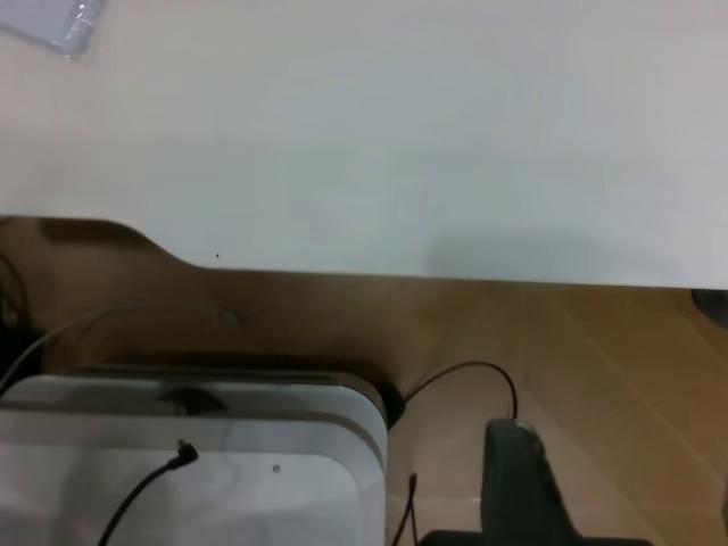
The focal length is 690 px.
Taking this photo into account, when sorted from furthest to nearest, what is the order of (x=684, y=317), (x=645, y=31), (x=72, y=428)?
1. (x=684, y=317)
2. (x=72, y=428)
3. (x=645, y=31)

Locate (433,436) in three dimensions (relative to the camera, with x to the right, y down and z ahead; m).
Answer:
(0.124, 0.258, 1.134)

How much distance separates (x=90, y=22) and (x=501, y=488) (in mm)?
385

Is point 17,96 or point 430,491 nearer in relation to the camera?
point 17,96

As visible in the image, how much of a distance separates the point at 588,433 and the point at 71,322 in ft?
2.80

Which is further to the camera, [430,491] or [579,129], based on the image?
[430,491]

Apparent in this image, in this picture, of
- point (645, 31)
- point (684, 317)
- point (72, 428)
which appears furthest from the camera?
point (684, 317)

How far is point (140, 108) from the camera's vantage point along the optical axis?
39.8 centimetres

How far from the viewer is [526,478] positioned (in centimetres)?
10.0

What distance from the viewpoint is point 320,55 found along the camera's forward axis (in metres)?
0.39

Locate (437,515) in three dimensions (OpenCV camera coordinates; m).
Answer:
(0.131, 0.391, 1.146)

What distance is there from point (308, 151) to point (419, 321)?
741 mm

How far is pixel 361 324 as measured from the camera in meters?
1.11

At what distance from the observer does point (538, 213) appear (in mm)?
394

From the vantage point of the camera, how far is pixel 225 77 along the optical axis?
15.56 inches

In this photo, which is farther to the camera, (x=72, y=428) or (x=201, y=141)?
(x=72, y=428)

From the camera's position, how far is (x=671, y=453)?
112.4cm

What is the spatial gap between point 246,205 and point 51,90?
12.8 centimetres

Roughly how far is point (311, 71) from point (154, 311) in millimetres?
805

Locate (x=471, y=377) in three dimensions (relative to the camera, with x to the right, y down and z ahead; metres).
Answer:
(0.184, 0.159, 1.122)

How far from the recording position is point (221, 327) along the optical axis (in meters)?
1.12

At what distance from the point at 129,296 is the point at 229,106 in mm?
790

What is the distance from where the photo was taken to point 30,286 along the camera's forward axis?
1121 mm
